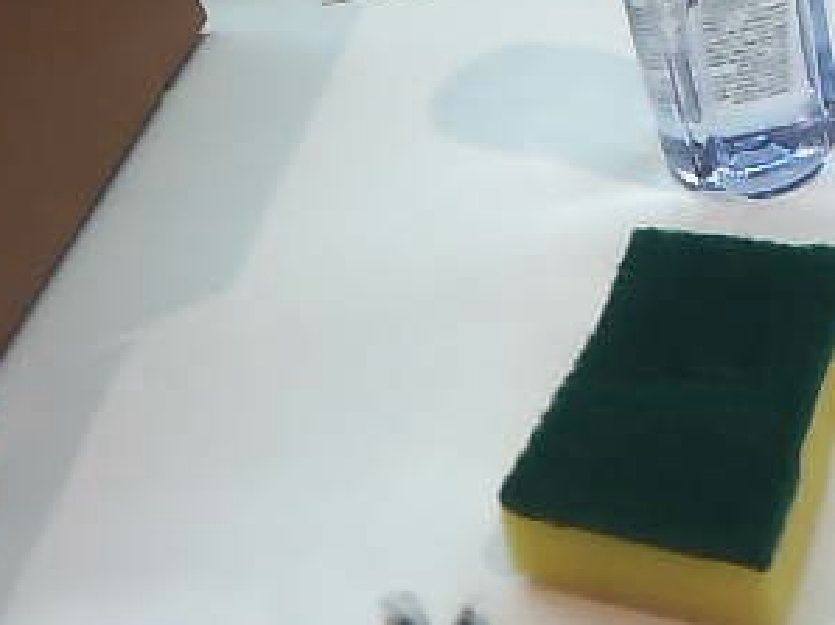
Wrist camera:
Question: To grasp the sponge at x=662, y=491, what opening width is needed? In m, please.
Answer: 0.068 m, roughly.

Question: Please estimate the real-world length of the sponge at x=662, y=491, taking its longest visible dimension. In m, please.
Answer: I'd put the sponge at x=662, y=491 at 0.103 m.

